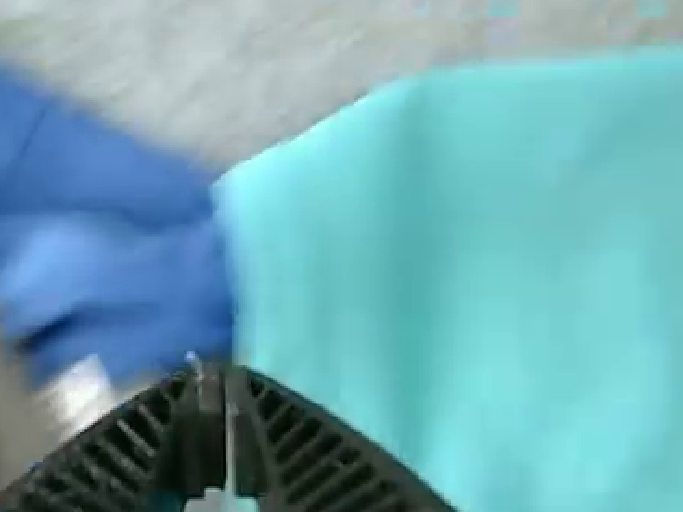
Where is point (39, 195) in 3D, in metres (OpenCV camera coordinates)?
(-0.080, -0.016, 0.217)

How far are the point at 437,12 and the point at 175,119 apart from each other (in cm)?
7.9

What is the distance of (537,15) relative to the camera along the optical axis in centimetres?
23.9

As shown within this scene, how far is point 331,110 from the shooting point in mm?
233

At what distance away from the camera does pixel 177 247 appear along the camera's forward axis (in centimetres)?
18.9

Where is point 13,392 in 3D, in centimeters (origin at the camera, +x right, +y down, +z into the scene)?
(-7.0, 2.9, 17.5)

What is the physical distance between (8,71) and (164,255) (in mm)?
86

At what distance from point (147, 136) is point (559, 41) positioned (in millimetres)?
116

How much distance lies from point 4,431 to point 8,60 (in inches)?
4.57

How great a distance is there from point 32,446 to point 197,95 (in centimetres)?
10.8

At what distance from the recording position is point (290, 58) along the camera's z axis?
0.774ft

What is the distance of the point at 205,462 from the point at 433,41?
0.154 metres

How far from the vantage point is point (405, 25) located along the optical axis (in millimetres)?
238

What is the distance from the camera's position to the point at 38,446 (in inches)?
6.75

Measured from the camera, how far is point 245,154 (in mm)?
231

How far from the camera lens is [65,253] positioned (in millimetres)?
186

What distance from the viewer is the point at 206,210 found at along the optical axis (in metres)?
0.224

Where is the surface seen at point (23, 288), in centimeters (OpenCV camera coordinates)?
(-7.0, 0.7, 18.2)
